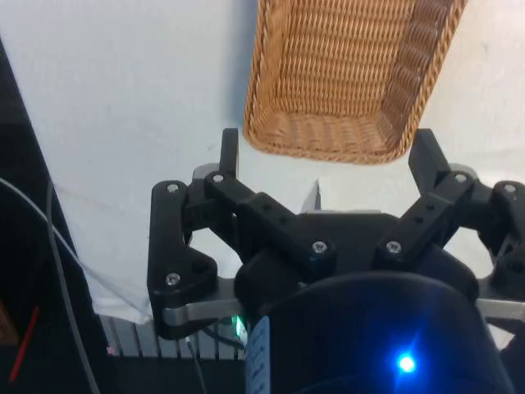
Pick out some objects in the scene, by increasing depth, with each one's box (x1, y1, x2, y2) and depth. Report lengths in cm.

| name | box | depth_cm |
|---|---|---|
| brown wicker basket | [244, 0, 467, 163] | 57.4 |
| red stick | [9, 306, 39, 383] | 133.3 |

